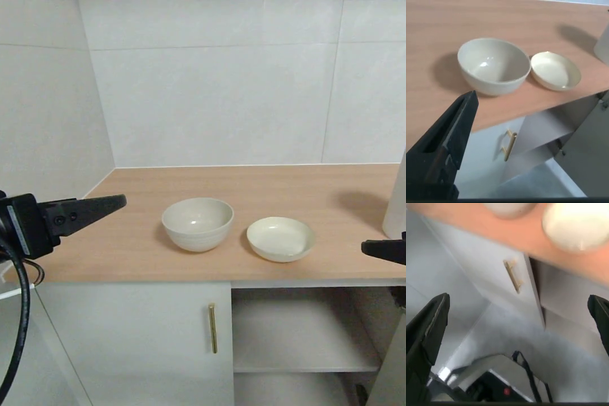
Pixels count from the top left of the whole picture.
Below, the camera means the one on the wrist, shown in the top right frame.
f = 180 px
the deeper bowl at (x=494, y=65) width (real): 134 mm
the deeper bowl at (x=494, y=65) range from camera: 429 mm
